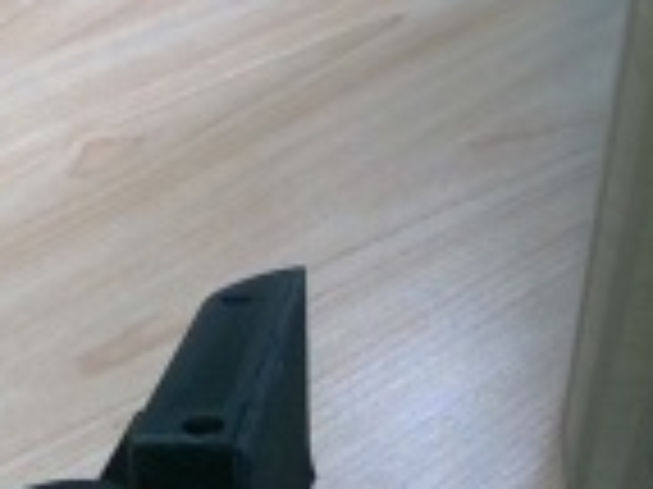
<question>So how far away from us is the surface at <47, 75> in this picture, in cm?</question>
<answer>28.5 centimeters</answer>
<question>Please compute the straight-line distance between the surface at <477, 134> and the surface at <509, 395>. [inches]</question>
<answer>3.4 inches</answer>
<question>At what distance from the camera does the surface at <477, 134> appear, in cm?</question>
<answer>26.8 centimeters</answer>
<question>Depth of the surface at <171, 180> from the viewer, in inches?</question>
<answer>10.0 inches</answer>
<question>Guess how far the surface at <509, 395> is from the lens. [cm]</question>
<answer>20.9 centimeters</answer>
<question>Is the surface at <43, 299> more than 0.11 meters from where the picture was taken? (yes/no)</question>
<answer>Yes</answer>
